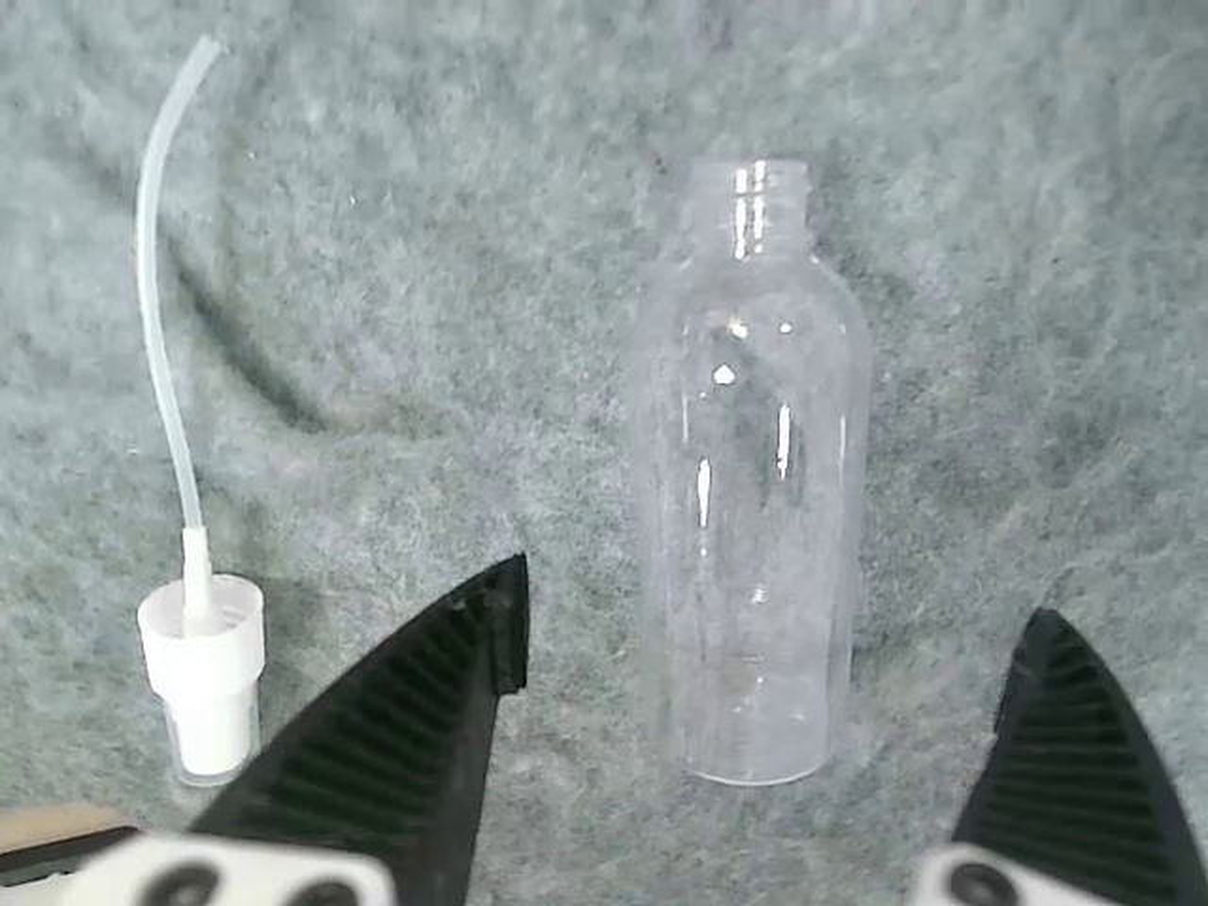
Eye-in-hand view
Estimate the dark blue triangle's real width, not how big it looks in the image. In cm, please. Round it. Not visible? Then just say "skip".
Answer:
skip
Where in the image can you see the uncapped bottle? Not visible? Then just say "skip".
Answer:
(755, 489)
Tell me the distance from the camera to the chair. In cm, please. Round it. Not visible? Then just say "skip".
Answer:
skip
